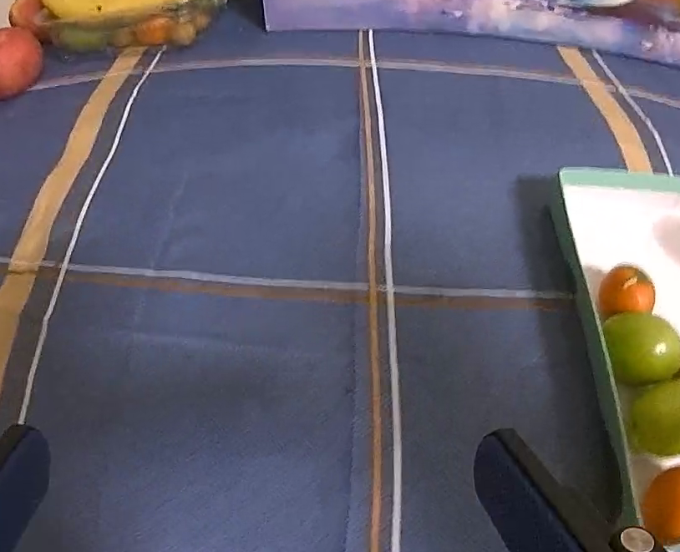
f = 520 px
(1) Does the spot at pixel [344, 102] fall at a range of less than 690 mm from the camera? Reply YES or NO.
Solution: YES
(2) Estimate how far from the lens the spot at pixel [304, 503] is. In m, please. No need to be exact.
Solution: 0.22 m
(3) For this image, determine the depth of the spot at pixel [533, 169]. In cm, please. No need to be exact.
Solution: 34 cm
